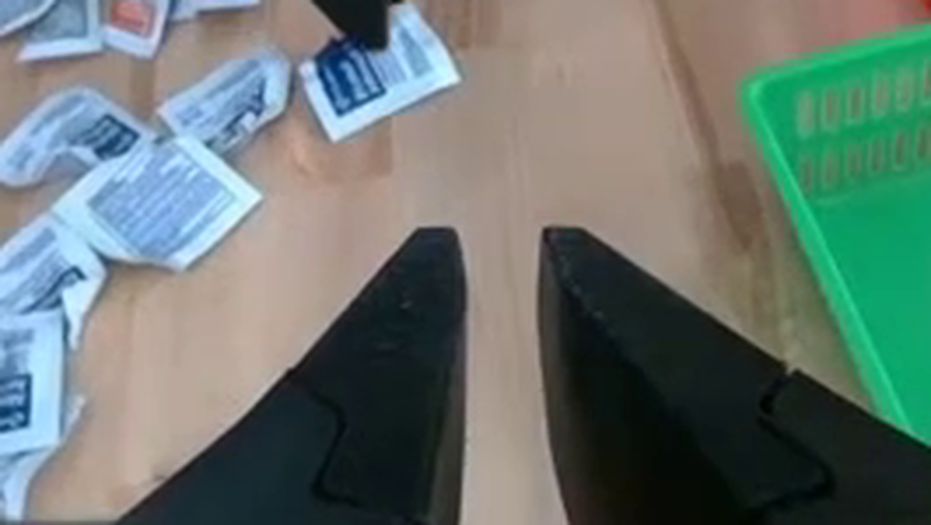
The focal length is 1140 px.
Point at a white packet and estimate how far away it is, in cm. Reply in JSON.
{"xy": [362, 85], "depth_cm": 39.6}
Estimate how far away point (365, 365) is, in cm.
7.7
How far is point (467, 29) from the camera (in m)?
0.409
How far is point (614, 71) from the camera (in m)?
0.386
